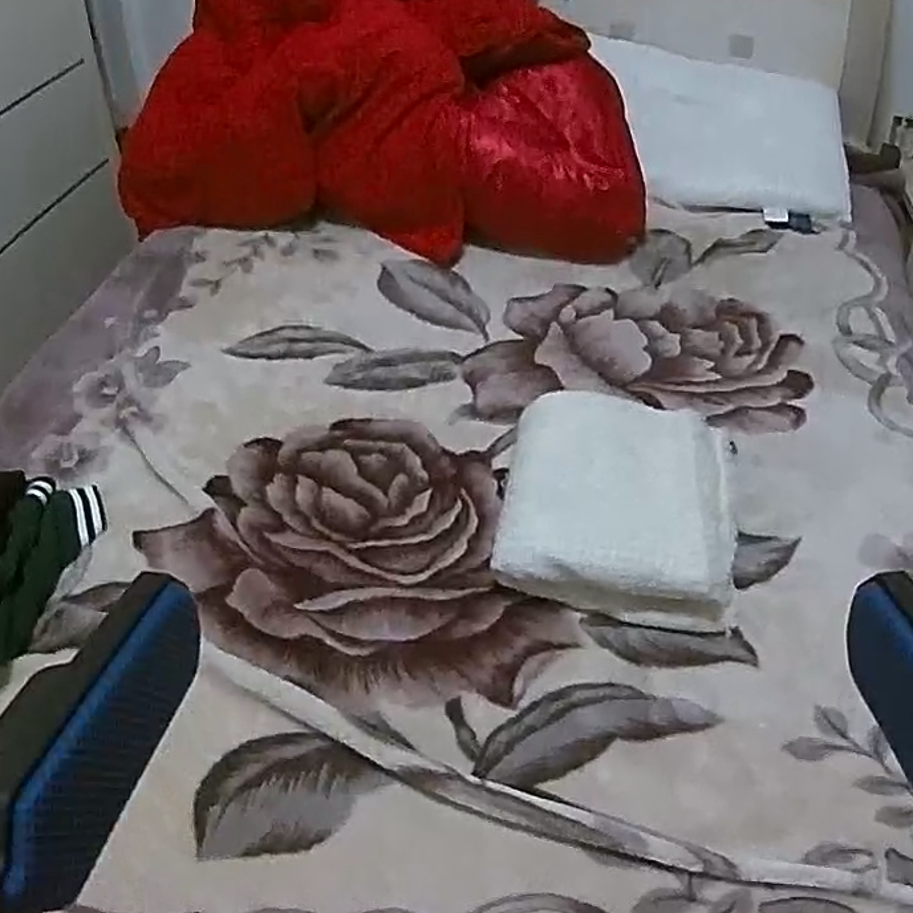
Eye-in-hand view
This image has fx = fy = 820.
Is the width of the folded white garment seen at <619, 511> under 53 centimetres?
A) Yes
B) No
A)
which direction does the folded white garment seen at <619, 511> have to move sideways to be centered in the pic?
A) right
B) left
B)
